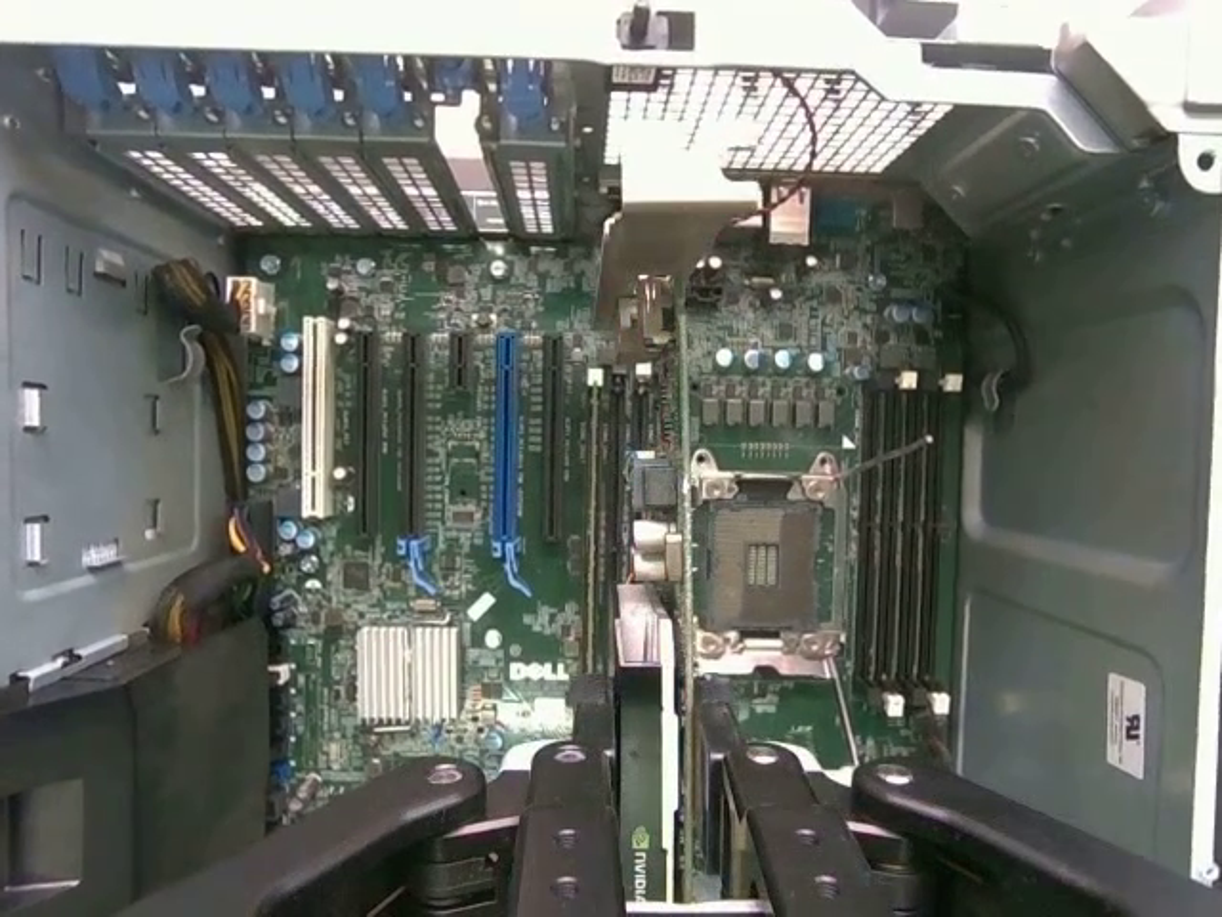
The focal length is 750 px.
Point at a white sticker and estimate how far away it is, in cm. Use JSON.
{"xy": [1127, 696], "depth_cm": 23.7}
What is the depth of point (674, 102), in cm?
23.4
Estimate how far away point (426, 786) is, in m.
0.097
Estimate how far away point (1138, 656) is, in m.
0.232
